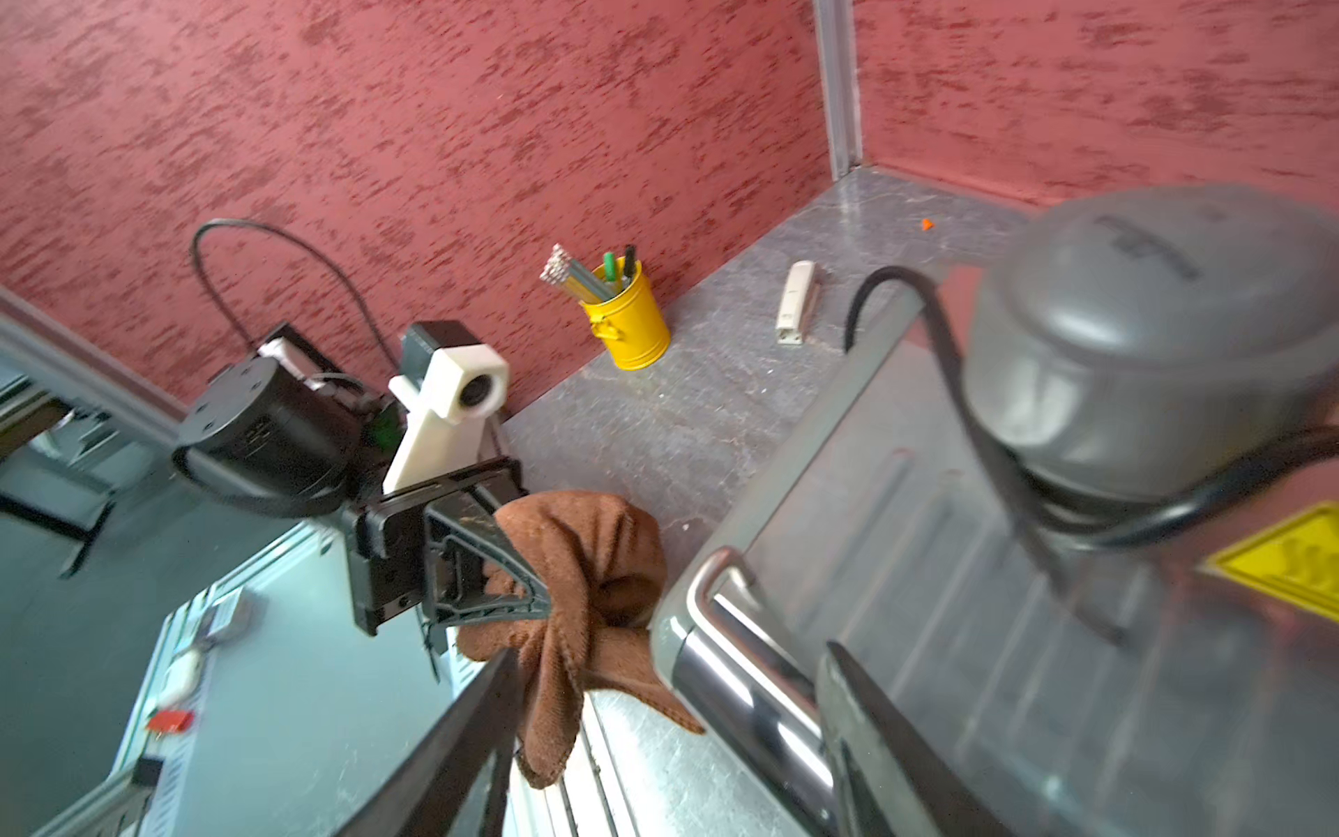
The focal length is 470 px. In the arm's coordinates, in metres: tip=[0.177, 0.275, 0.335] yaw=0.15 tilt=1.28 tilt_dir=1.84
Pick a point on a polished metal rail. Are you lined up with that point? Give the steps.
Polished metal rail: at (747, 653)
Going straight down, the gripper lands at: (726, 737)
Offset right in the picture: about 0.011 m
Offset up in the picture: about 0.014 m
Picture right, in the arm's axes = (cos(yaw), sin(yaw)) = (cos(0.15), sin(0.15)) = (0.989, 0.149)
Picture up, in the arm's axes = (-sin(yaw), cos(yaw)) = (-0.149, 0.989)
Move = offset right * picture right + offset up * picture up = 0.011 * (0.989, 0.149) + 0.014 * (-0.149, 0.989) = (0.009, 0.015) m
Target = tip + move = (0.177, 0.275) + (0.009, 0.015) = (0.186, 0.290) m
Length of the move = sqrt(0.009^2 + 0.015^2) = 0.017 m
Lined up (within 0.02 m)? 0.017 < 0.02, so yes
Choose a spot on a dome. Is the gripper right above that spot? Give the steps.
Dome: at (1160, 341)
Going straight down, the gripper lands at: (726, 737)
Offset right in the picture: about 0.117 m
Offset up in the picture: about 0.053 m
Picture right, in the arm's axes = (cos(yaw), sin(yaw)) = (cos(0.15), sin(0.15)) = (0.989, 0.149)
Picture up, in the arm's axes = (-sin(yaw), cos(yaw)) = (-0.149, 0.989)
Move = offset right * picture right + offset up * picture up = 0.117 * (0.989, 0.149) + 0.053 * (-0.149, 0.989) = (0.108, 0.070) m
Target = tip + move = (0.177, 0.275) + (0.108, 0.070) = (0.285, 0.345) m
Length of the move = sqrt(0.108^2 + 0.070^2) = 0.129 m
Lined up (within 0.02 m)? 0.129 >= 0.02, so no
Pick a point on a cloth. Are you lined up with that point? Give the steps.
Cloth: at (580, 581)
Going straight down, the gripper lands at: (726, 737)
Offset right in the picture: about -0.070 m
Offset up in the picture: about 0.067 m
Picture right, in the arm's axes = (cos(yaw), sin(yaw)) = (cos(0.15), sin(0.15)) = (0.989, 0.149)
Picture up, in the arm's axes = (-sin(yaw), cos(yaw)) = (-0.149, 0.989)
Move = offset right * picture right + offset up * picture up = -0.070 * (0.989, 0.149) + 0.067 * (-0.149, 0.989) = (-0.079, 0.056) m
Target = tip + move = (0.177, 0.275) + (-0.079, 0.056) = (0.098, 0.331) m
Length of the move = sqrt((-0.079)^2 + 0.056^2) = 0.097 m
Lined up (within 0.02 m)? 0.097 >= 0.02, so no
